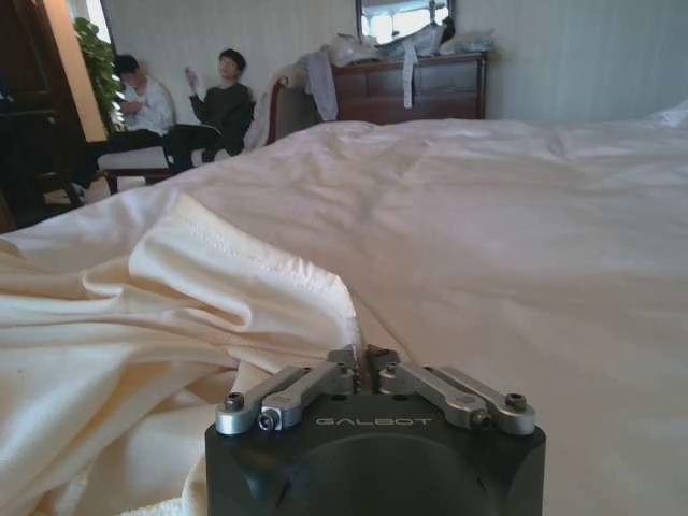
Question: Relative to the camera, is the spot at pixel x=83, y=73 nearer than the spot at pixel x=487, y=346? Return a boolean.
Answer: false

Question: Relative to the camera, is the spot at pixel x=60, y=189 nearer than the spot at pixel x=506, y=134? Return a boolean.
Answer: false

Question: Relative to the camera, is the spot at pixel x=259, y=66 nearer than the spot at pixel x=311, y=66? Return a boolean.
Answer: false

Question: How much distance separates the camera from the spot at pixel x=323, y=178? In m, please. Round it.
Answer: The spot at pixel x=323, y=178 sits about 0.7 m away.

Question: What's the distance between the spot at pixel x=311, y=66 and the spot at pixel x=83, y=73? In m, please. Round it.
Answer: About 3.3 m apart.

Question: Report the point-to-point distance between the spot at pixel x=259, y=66 and the spot at pixel x=506, y=134. In m, please. Round it.
Answer: roughly 3.0 m

Question: How far is the spot at pixel x=323, y=178 from the spot at pixel x=60, y=189? In m, please. Round it.
Answer: That's roughly 4.2 m.

